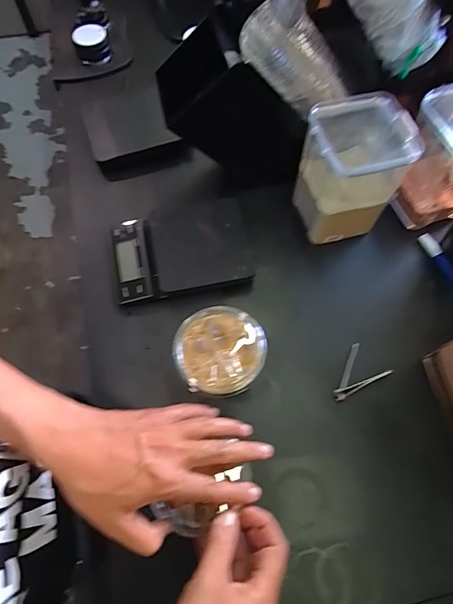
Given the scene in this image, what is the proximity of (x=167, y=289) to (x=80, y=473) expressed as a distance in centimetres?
26.3

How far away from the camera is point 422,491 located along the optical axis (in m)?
0.462

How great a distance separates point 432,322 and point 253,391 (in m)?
0.265

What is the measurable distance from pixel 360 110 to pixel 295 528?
0.498 m

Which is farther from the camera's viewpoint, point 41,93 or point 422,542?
point 41,93

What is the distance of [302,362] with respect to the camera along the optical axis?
0.532m

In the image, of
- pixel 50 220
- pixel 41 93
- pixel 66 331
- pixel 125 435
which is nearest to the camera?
pixel 125 435

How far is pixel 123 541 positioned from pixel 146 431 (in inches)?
3.46

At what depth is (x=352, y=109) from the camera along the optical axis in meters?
0.508

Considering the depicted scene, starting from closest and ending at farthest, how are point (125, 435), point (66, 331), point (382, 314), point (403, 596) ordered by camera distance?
point (125, 435) → point (403, 596) → point (382, 314) → point (66, 331)

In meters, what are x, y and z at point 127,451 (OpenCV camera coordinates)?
(-0.084, 0.126, 0.345)

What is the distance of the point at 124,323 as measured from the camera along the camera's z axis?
59.70 inches

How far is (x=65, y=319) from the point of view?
1536 millimetres

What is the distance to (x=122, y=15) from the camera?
32.46 inches

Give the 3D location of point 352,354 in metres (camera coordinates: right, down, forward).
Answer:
(0.163, 0.068, 0.526)

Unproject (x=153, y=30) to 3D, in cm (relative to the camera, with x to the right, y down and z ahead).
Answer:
(-15.4, -57.2, 85.9)

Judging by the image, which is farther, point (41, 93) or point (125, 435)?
point (41, 93)

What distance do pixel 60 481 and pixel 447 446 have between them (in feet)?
1.354

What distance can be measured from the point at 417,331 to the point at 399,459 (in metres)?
0.175

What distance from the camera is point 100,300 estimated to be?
1547 millimetres

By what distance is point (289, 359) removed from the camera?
0.534 meters

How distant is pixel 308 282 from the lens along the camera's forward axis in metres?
0.582

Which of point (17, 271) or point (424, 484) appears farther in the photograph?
point (17, 271)
